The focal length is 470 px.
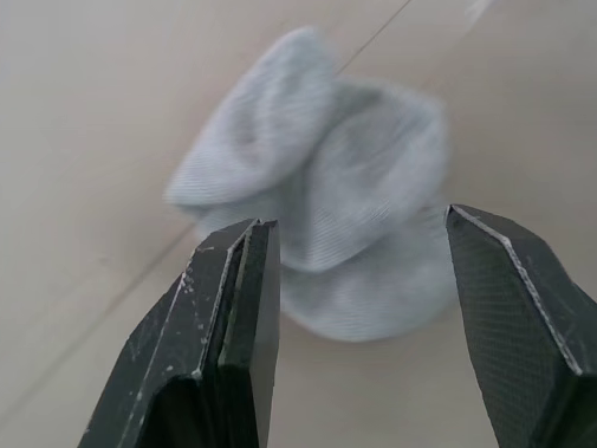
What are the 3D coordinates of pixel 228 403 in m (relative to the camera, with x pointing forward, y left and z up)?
(0.061, 0.009, -0.023)

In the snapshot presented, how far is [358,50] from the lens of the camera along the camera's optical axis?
24.9 cm

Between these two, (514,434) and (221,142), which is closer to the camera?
(514,434)

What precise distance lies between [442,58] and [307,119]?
123 mm

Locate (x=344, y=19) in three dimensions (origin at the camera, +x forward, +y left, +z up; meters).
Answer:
(0.260, -0.026, 0.117)

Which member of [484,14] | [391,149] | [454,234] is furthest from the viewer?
[484,14]

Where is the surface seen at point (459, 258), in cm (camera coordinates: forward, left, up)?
(9.4, -3.3, -0.7)

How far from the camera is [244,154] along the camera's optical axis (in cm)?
15.6

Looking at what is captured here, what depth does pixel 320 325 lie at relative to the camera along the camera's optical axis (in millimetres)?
151

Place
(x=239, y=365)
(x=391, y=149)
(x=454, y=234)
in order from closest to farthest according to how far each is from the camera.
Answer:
(x=239, y=365)
(x=454, y=234)
(x=391, y=149)

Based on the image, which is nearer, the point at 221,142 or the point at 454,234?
the point at 454,234

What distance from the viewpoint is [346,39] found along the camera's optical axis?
254 mm

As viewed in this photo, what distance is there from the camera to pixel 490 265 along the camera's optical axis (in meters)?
0.077

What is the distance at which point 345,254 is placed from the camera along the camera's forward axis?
0.145m

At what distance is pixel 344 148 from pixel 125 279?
10.8cm

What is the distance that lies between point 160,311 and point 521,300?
51mm

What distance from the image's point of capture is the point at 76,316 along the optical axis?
19.4 cm

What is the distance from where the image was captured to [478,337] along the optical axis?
0.273 feet

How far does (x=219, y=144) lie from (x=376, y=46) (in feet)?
0.434

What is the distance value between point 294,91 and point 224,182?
39 millimetres

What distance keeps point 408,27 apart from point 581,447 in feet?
0.783

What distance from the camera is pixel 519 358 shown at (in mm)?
66

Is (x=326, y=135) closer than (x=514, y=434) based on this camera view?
No
